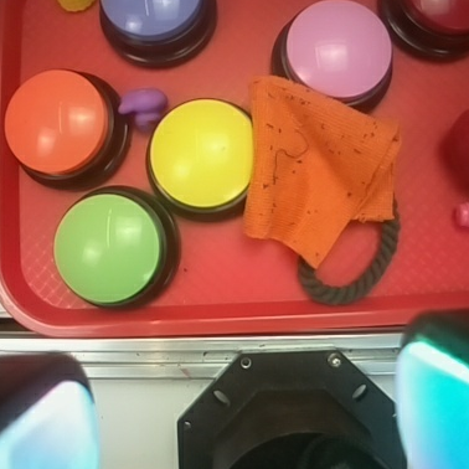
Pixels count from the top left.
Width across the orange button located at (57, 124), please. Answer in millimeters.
About 70mm, judging by the image.

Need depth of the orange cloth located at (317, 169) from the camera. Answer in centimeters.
Maybe 26.8cm.

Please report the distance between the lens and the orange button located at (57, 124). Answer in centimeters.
26.4cm or so.

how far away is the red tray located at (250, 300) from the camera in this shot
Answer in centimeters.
Around 29.0cm.

